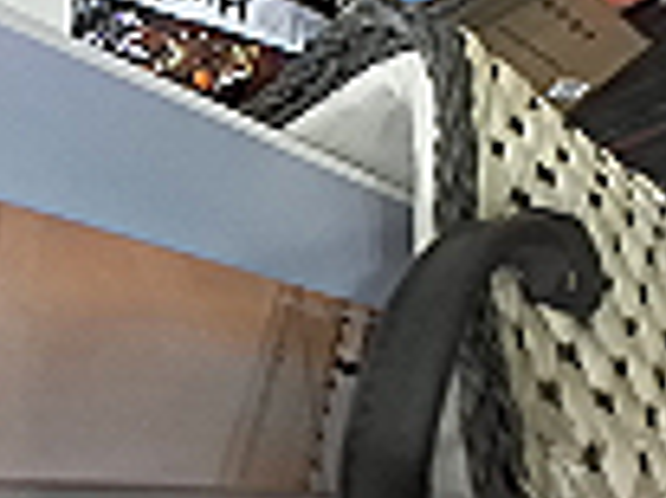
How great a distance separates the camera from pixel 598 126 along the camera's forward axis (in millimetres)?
981

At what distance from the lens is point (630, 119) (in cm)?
94.9

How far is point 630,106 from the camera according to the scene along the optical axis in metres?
0.953

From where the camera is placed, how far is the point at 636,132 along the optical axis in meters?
0.940

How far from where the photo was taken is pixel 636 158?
93.0cm
